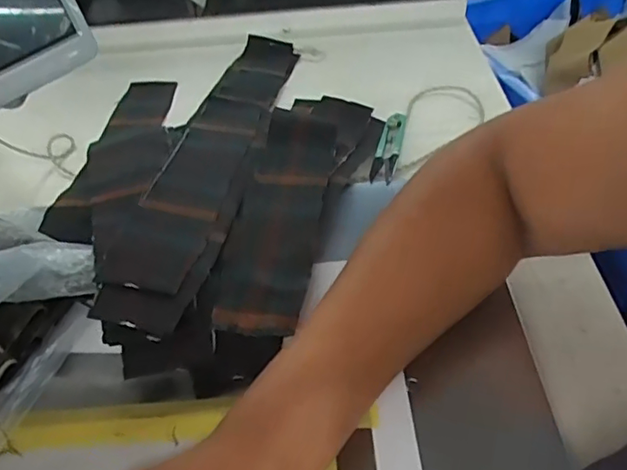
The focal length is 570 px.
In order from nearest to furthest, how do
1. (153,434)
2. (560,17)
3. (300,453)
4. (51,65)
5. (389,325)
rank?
(300,453)
(389,325)
(153,434)
(51,65)
(560,17)

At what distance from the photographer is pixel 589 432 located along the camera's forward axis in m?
0.331

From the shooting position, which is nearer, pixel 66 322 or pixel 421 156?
pixel 66 322

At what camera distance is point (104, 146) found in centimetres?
53.4

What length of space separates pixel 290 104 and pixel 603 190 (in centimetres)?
34.8

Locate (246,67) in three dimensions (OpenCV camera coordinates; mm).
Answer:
(-75, -186, 633)

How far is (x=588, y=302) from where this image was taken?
1.282 feet

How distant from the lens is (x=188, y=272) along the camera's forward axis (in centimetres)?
36.6

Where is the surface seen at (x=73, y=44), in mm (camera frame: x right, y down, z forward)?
(-207, -164, 491)

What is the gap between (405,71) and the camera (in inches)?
23.84

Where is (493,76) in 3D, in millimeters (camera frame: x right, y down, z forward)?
(192, -169, 610)

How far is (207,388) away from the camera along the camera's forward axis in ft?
1.127

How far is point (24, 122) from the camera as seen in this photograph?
1.874ft

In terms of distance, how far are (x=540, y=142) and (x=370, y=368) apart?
15.3cm

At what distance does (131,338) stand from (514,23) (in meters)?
0.685

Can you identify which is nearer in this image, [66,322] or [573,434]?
[573,434]

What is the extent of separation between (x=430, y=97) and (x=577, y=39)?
0.938 feet

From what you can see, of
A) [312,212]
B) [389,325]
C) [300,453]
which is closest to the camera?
[300,453]

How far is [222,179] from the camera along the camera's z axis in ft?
1.516

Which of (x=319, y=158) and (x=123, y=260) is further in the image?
(x=319, y=158)

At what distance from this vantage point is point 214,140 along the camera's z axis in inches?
20.31

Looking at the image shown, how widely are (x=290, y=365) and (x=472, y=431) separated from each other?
0.514 ft

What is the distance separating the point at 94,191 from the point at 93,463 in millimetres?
228
